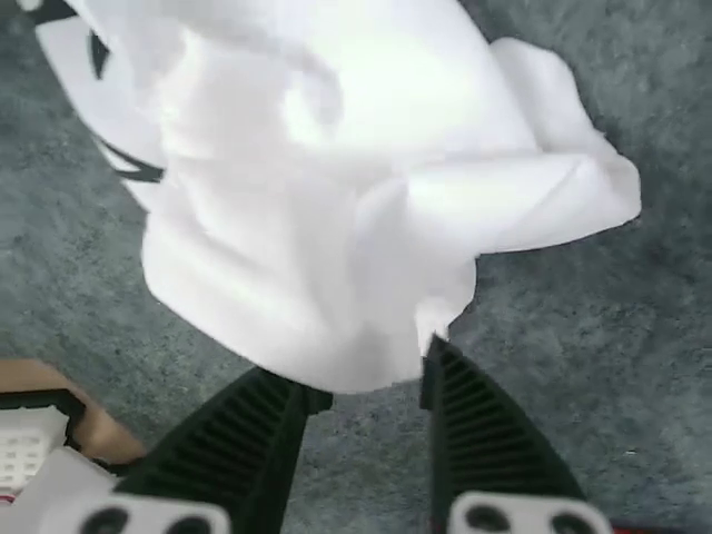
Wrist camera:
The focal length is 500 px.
Operator: What's the distance from my viewpoint to pixel (536, 418)? (Unit: inches) Leave out the unit.
Robot: 8.9
Operator: Which has the larger distance to the camera, pixel (52, 433) or pixel (57, 225)?
Robot: pixel (52, 433)
Operator: From where this photo was taken, how far away is pixel (204, 476)? (Unit: inches) Leave out the unit.
Robot: 3.3
Operator: What distance separates pixel (41, 161) from the camera? (Unit: inches) Leave out the unit.
Robot: 7.3
Operator: Camera-to-pixel (274, 434) range? (Unit: inches) Leave out the unit.
Robot: 3.8
Operator: is pixel (527, 340) further away than 6 inches from cam
Return a boolean.
Robot: True
Operator: how far is it pixel (274, 434) to pixel (57, 225)
(Unit: inches) Leave out the unit.
Robot: 5.9
